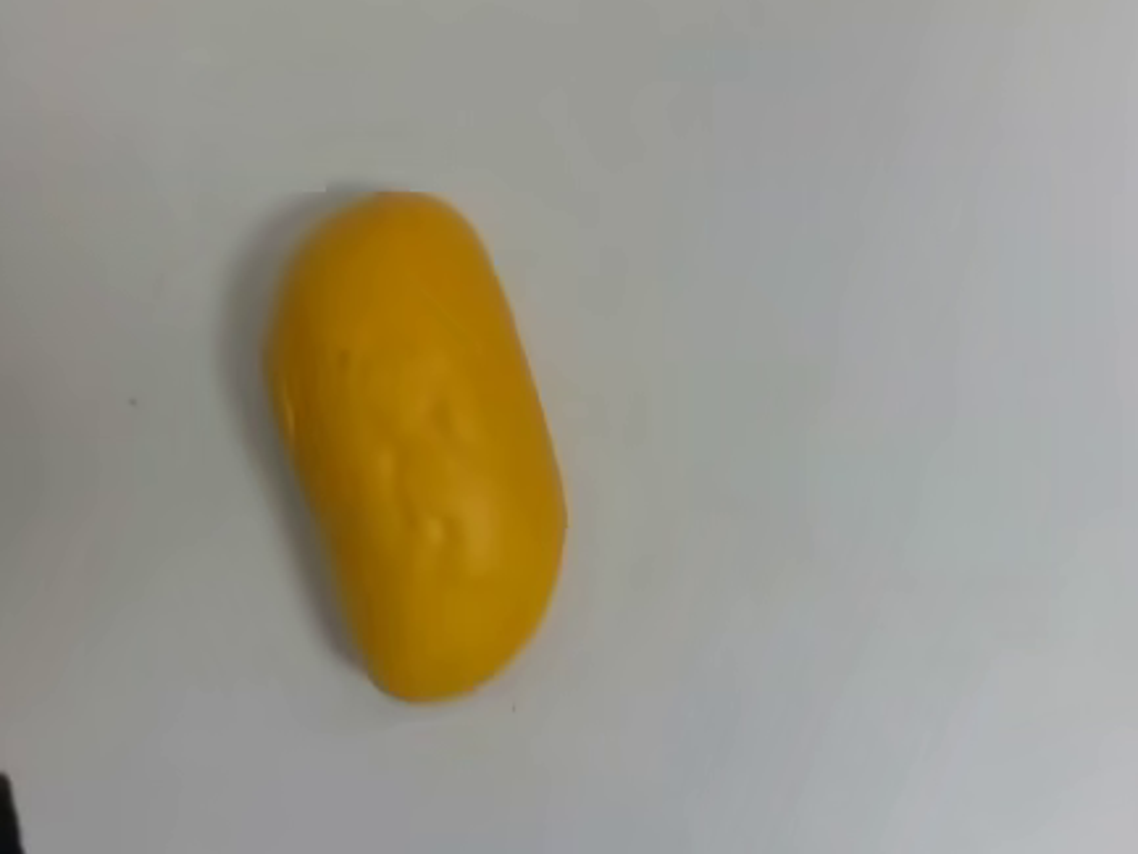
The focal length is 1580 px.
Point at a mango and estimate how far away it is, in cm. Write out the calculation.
Pixel: (416, 440)
Edges: (342, 208), (493, 675)
Size in pixels = √((493 − 342)² + (675 − 208)²) = 491 px
True size ≈ 11.4 cm
Distance = focal length × true size ÷ size in pixels = 1580 × 11.4 ÷ 491 = 36.7 cm
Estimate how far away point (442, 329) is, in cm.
35.8
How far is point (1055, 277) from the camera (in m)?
0.42
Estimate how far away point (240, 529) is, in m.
0.39
